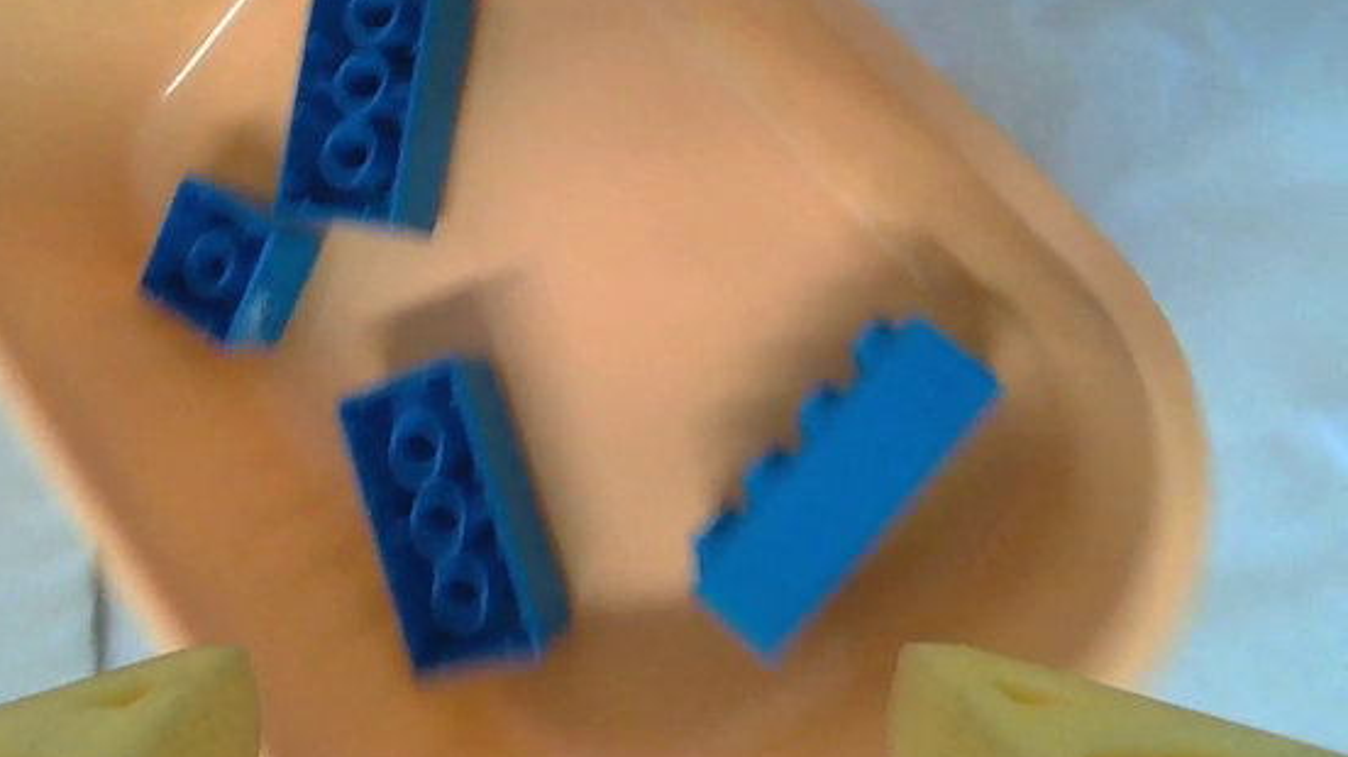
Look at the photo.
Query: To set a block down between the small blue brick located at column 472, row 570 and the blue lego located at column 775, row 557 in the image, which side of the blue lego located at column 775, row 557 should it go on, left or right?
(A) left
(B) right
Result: A
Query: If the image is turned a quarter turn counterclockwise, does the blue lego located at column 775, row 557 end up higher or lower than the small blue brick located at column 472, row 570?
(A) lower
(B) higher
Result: B
